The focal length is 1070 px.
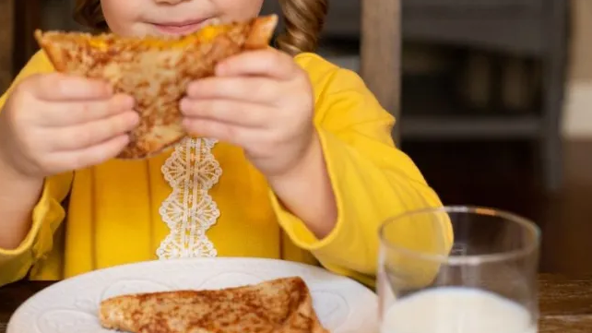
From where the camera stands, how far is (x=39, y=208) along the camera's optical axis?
89 centimetres

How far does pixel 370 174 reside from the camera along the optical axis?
875mm

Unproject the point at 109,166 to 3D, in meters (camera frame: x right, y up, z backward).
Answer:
(-0.20, 0.00, -1.15)

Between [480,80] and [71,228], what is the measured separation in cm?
268

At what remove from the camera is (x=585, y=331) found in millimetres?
787

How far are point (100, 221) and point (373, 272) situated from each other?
0.37 meters

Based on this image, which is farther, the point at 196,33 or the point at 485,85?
the point at 485,85

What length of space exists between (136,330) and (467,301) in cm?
25

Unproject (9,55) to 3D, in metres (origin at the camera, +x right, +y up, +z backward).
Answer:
(-0.31, 0.12, -1.13)

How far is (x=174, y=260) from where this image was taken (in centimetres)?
89

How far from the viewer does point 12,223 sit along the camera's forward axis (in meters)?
0.90

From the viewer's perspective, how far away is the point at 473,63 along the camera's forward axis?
3.62m

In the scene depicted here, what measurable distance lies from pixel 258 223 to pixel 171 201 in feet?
0.31

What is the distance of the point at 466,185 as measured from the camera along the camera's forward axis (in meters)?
3.05

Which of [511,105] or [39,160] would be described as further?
[511,105]

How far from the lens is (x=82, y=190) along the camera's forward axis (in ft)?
3.74

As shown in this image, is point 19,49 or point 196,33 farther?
point 19,49

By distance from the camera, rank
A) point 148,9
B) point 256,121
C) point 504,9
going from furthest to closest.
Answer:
point 504,9 > point 148,9 > point 256,121

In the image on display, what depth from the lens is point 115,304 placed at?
0.79 m

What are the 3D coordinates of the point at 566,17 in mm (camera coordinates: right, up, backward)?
(779, 427, -3074)

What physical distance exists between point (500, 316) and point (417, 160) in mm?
2699

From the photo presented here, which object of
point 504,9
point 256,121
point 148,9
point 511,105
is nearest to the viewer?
point 256,121

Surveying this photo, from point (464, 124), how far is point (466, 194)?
1.16ft
